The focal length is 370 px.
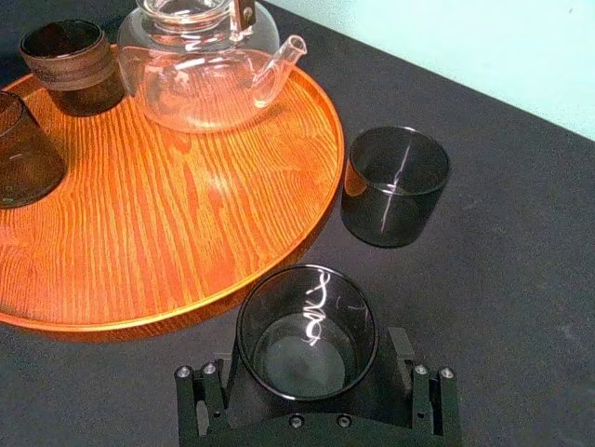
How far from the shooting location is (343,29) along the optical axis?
1.498 ft

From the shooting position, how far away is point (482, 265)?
9.92 inches

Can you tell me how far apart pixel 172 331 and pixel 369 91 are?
0.29 m

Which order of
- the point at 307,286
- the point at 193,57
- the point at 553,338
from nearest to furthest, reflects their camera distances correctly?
the point at 307,286 → the point at 553,338 → the point at 193,57

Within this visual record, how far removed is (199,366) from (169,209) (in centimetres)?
12.2

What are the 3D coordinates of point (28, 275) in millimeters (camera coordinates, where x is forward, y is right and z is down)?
(242, -181, 31)

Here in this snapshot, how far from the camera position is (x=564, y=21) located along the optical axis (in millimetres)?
301

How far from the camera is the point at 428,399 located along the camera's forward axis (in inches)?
5.72

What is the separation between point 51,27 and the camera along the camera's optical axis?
1.090ft

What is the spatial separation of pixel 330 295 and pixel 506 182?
20.1 cm

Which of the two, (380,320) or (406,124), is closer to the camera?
(380,320)

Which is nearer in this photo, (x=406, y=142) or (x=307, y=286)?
(x=307, y=286)

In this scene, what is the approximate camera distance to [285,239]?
259mm

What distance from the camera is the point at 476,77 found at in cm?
37.8

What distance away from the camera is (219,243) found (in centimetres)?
25.7

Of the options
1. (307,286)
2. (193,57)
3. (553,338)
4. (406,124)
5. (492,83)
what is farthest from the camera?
(492,83)

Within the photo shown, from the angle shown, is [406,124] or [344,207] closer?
[344,207]

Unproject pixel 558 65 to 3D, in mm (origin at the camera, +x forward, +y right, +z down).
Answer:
(322, 230, -145)

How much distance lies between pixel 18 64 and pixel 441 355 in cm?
51.3

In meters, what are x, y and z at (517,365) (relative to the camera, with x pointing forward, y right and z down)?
(0.212, 0.127, 0.080)

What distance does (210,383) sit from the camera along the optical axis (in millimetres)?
149

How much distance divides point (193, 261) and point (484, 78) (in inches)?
13.34

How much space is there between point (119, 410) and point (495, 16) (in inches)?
16.75
